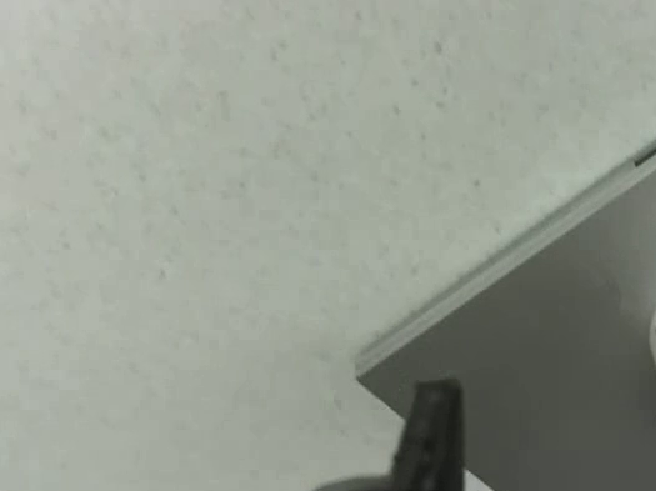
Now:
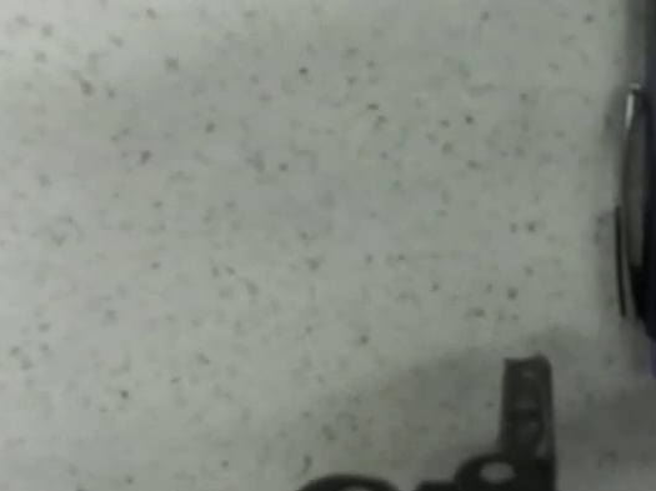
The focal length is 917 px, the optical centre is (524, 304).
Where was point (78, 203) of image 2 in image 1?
[29, 155]
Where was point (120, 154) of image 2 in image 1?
[43, 132]
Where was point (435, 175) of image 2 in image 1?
[189, 129]
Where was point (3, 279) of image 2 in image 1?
[2, 192]
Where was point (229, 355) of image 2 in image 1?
[114, 221]
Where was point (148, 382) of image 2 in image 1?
[78, 237]
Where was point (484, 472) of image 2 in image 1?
on the gripper
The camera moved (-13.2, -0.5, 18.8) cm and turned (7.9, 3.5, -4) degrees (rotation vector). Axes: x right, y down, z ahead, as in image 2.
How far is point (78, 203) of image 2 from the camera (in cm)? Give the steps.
Match in image 1: (29, 155)
Lens distortion: small
With the camera's turn undone = (29, 155) rotated by (-7.9, -3.5, 4) degrees = (-30, 243)
Disparity in x = -30 - 78 = -108 px
Pixels from centre = -30 - 524 = -554 px
Depth = (focal length * move right - pixels from centre * move ahead) / disparity = (917 * (-13.2) - (-554) * 18.8) / (-108) = (-12104.4 - (-10415.2)) / (-108) = -1689.2 / (-108) = 15.6 cm
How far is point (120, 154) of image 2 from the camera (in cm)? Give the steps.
Match in image 1: (43, 132)
Lens distortion: small
With the camera's turn undone = (43, 132) rotated by (-7.9, -3.5, 4) degrees = (-12, 221)
Disparity in x = -12 - 120 = -132 px
Pixels from centre = -12 - 524 = -536 px
Depth = (focal length * move right - pixels from centre * move ahead) / disparity = (917 * (-13.2) - (-536) * 18.8) / (-132) = (-12104.4 - (-10076.8)) / (-132) = -2027.6 / (-132) = 15.4 cm
